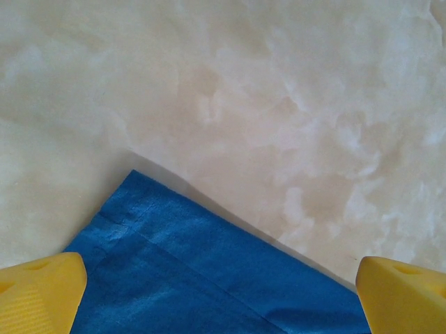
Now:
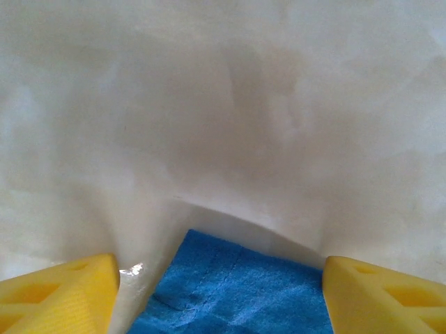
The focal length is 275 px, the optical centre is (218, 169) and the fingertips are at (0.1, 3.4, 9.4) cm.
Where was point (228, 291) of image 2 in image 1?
[152, 215]
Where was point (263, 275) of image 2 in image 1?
[177, 206]
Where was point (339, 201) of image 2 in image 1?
[230, 170]
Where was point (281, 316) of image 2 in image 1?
[185, 240]
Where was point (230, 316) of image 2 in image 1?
[150, 235]
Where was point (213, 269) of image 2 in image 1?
[147, 195]
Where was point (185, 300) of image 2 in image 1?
[122, 216]
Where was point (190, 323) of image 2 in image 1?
[121, 239]
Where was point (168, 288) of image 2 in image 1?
[112, 206]
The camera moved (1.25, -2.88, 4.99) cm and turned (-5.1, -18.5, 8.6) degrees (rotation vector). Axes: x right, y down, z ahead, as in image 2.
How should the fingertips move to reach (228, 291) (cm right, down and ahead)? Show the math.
Match in image 1: (152, 215)
Lens distortion: small
Without the rotation = (152, 215) rotated by (5.1, 18.5, -8.6) degrees = (248, 192)
Parallax in y = 192 − 291 = -99 px
Pixels from centre = 192 − 169 = 23 px
Depth = (focal length × move down − pixels from centre × move ahead) ÷ parallax = (275 × (-2.88) − 23 × 4.99) ÷ (-99) = (-792 − 114.77) ÷ (-99) = -906.77 ÷ (-99) = 9.2 cm
Right of the camera = (x − centre x) × depth ÷ focal length = (228 − 218) × 9.2 ÷ 275 = 0.3 cm
Down from the camera = (y − centre y) × depth ÷ focal length = (291 − 169) × 9.2 ÷ 275 = 4.1 cm
From the fingertips = (right, down, depth) − fingertips = (0.3, 4.1, 9.2) − (0.1, 3.4, 9.4) = (0.2, 0.7, -0.2) cm
Would closing now pinch that exact spot? yes
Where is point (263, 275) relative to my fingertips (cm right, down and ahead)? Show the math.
Match in image 1: (177, 206)
Lens distortion: small
Without the rotation = (177, 206) rotated by (5.1, 18.5, -8.6) degrees = (270, 180)
Parallax in y = 180 − 275 = -95 px
Pixels from centre = 180 − 169 = 11 px
Depth = (focal length × move down − pixels from centre × move ahead) ÷ parallax = (275 × (-2.88) − 11 × 4.99) ÷ (-95) = (-792 − 54.89) ÷ (-95) = -846.89 ÷ (-95) = 8.9 cm
Right of the camera = (x − centre x) × depth ÷ focal length = (263 − 218) × 8.9 ÷ 275 = 1.5 cm
Down from the camera = (y − centre y) × depth ÷ focal length = (275 − 169) × 8.9 ÷ 275 = 3.4 cm
From the fingertips = (right, down, depth) − fingertips = (1.5, 3.4, 8.9) − (0.1, 3.4, 9.4) = (1.4, 0.0, -0.5) cm
Would closing now pinch that exact spot? yes
